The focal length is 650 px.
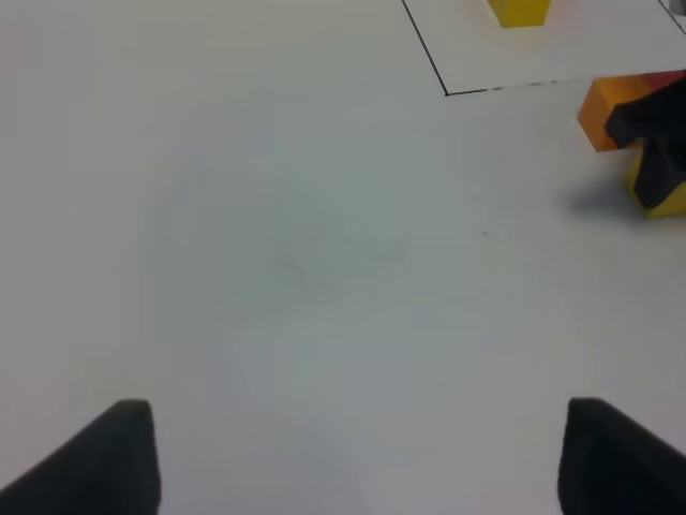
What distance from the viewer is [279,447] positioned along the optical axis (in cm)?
35.8

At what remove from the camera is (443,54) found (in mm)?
559

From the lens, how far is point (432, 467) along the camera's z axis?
352mm

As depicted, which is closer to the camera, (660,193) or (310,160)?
(660,193)

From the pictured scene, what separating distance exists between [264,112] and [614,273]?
284 mm

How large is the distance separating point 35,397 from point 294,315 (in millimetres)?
154

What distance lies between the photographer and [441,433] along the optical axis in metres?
0.36

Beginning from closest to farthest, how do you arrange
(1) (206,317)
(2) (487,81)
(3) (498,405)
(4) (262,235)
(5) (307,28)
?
(3) (498,405) < (1) (206,317) < (4) (262,235) < (2) (487,81) < (5) (307,28)

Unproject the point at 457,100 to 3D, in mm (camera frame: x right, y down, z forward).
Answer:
(92, -123, 525)

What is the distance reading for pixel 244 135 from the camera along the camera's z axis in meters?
0.50

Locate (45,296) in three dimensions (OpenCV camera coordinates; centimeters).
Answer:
(-18.7, 2.7, 41.6)

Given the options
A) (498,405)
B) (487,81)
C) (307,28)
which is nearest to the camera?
(498,405)

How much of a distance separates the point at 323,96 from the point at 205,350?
239mm

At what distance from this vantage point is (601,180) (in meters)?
0.47

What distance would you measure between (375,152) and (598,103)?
16.6cm

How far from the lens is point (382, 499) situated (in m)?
0.34

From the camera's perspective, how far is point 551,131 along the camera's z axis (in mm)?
503

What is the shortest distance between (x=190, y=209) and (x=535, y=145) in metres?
0.26

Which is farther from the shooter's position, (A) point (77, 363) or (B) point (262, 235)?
(B) point (262, 235)

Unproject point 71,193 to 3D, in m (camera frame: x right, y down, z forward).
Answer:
(-0.192, -0.043, 0.467)

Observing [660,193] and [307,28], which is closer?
[660,193]

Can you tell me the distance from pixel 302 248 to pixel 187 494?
0.17 metres

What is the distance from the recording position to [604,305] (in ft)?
1.35
